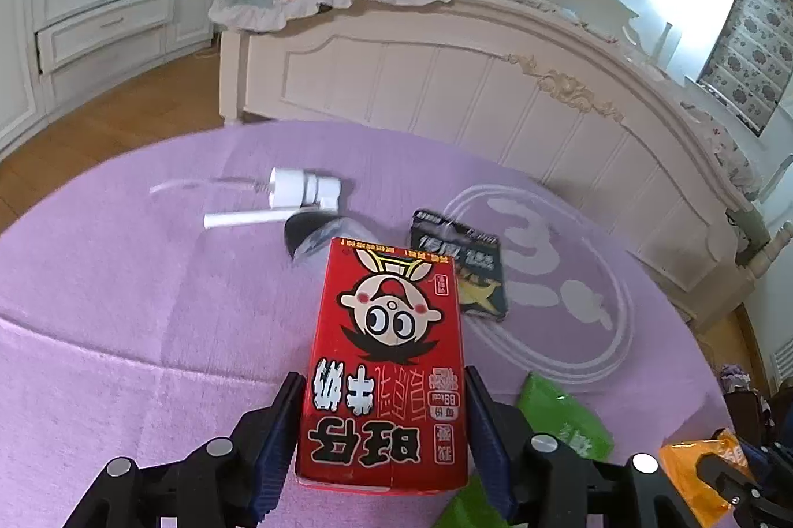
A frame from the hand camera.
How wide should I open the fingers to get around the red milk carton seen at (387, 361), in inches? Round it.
2 in.
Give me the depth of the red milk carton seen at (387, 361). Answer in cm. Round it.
11 cm.
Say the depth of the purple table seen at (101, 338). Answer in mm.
122 mm.
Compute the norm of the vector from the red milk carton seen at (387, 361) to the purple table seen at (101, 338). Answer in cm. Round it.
13 cm.
